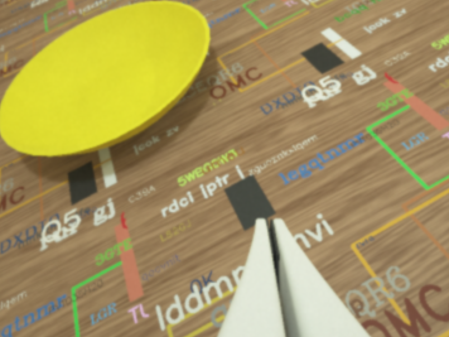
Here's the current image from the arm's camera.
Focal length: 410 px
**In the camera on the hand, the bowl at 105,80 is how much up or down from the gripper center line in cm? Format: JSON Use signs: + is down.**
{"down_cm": -4}

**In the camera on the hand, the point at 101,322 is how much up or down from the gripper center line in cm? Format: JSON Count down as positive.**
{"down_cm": 7}

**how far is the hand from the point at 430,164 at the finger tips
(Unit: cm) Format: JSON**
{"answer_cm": 12}

